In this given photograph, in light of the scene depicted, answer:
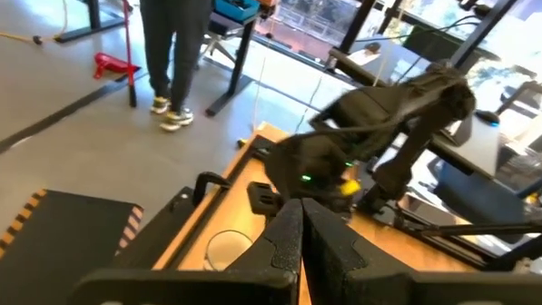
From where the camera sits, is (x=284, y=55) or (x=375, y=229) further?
(x=284, y=55)

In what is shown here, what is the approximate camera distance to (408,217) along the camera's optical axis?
824 mm

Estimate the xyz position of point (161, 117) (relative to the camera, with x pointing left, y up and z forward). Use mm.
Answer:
(793, 252, 2122)

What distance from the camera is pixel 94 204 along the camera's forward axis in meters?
1.452

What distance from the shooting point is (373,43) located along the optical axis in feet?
4.579

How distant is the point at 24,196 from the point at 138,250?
1.049m

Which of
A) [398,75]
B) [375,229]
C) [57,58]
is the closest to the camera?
[375,229]

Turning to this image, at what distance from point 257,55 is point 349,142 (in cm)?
312.3

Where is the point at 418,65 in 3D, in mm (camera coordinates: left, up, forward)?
(-684, 401, 1356)

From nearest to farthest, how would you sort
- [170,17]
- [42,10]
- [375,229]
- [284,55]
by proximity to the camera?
[375,229] → [170,17] → [42,10] → [284,55]

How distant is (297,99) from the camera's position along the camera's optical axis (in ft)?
9.671

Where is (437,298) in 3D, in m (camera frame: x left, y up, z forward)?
(-0.020, -0.018, 0.035)

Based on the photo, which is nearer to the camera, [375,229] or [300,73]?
[375,229]

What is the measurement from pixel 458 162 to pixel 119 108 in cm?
206.6

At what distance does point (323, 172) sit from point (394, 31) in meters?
3.248

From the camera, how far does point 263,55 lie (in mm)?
3378

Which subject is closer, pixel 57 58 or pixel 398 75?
pixel 398 75

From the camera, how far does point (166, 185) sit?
1.725 meters

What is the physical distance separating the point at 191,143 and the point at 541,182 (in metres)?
2.261

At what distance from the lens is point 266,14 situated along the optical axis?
2.193 meters

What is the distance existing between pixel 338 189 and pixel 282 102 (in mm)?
2455

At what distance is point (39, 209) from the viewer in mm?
1349

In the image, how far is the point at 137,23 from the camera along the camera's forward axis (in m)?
3.086
